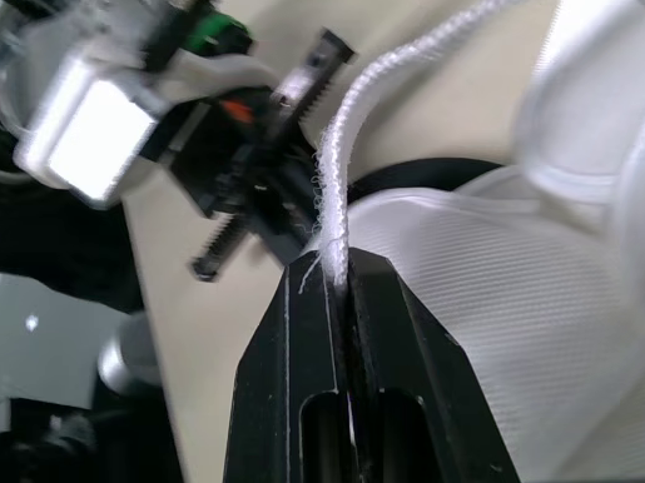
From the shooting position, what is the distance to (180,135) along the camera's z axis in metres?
0.182

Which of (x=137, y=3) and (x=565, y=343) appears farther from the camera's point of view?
(x=137, y=3)

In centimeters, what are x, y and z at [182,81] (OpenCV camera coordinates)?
(-4.6, -5.2, 15.6)

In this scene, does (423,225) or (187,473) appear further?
(187,473)

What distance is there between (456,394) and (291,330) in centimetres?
2.4

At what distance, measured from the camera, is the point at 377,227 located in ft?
0.569

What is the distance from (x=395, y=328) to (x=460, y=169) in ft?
0.448

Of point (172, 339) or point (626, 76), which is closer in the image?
point (626, 76)

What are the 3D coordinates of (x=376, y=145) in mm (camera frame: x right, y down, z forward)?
(25, -44, 226)

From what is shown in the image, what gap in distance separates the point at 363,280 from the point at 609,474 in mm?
104

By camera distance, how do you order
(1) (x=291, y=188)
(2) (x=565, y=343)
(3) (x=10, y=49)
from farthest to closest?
(3) (x=10, y=49)
(1) (x=291, y=188)
(2) (x=565, y=343)

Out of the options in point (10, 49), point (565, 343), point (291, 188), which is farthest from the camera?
point (10, 49)

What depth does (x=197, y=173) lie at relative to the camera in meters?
0.183

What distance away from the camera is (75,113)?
0.129 m

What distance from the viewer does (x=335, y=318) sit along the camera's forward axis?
7.2cm

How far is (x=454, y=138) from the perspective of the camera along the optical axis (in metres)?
0.202

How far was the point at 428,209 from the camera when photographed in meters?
0.171

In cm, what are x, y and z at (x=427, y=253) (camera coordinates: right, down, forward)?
(3.5, 0.4, 16.3)

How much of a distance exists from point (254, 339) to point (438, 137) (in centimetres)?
15.9

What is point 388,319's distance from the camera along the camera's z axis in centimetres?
7.2

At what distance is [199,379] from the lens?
239 mm

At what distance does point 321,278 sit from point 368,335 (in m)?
0.015

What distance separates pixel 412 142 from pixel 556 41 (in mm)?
66
